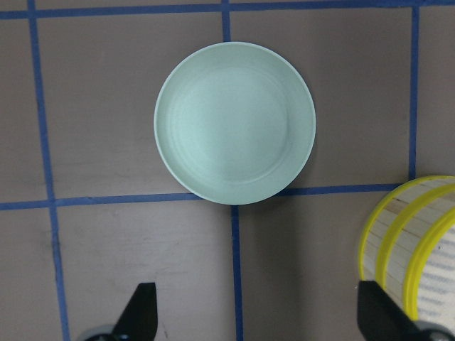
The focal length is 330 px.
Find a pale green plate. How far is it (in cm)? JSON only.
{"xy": [234, 122], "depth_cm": 42.8}
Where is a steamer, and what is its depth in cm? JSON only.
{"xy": [409, 249], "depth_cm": 35.0}
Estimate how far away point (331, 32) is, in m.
0.423
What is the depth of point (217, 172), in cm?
43.4
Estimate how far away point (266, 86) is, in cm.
42.2
